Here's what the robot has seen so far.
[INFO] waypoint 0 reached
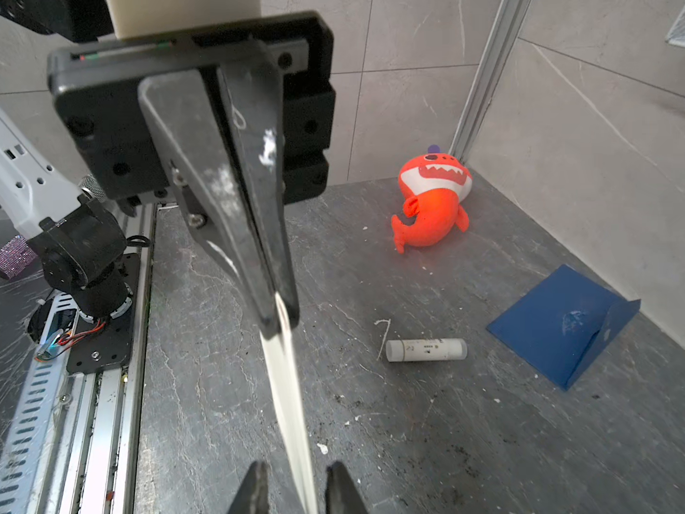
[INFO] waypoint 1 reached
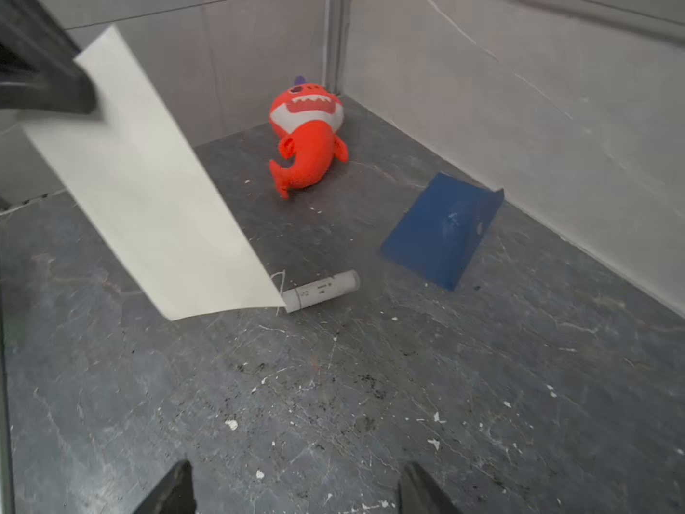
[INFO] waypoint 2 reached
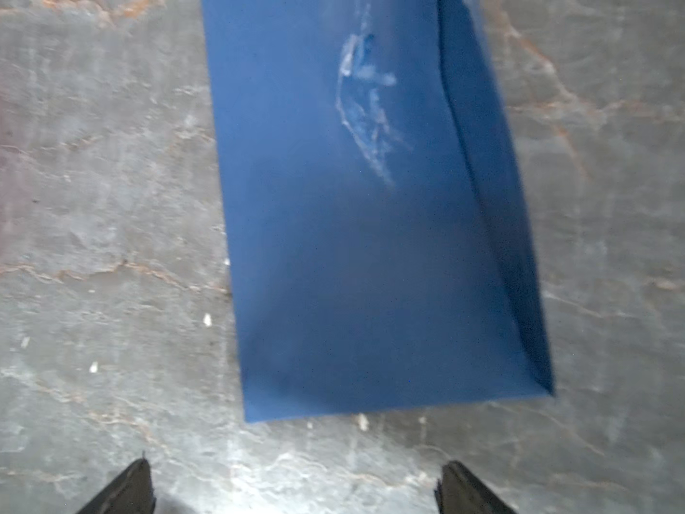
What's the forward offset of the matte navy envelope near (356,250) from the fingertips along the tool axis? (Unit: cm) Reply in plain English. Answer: Counting only the direction the gripper points, the matte navy envelope near (356,250) is ahead of the jaw tips by 5.6 centimeters.
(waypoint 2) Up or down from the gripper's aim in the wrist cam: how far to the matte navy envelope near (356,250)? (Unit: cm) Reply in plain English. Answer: In tool coordinates, the vertical delta from the gripper's pointing axis to the matte navy envelope near (356,250) is 4.4 centimeters up.
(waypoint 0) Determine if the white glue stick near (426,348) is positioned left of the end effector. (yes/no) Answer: no
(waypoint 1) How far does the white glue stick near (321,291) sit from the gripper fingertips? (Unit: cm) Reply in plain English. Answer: Straight-line range from the fingertips to the white glue stick near (321,291): 30.1 centimeters.
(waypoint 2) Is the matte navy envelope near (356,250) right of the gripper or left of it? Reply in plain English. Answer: Relative to the gripper, the matte navy envelope near (356,250) is on the right.
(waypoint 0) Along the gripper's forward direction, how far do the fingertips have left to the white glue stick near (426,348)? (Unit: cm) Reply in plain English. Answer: The approach depth from the fingertips to the white glue stick near (426,348) is about 26.6 centimeters.
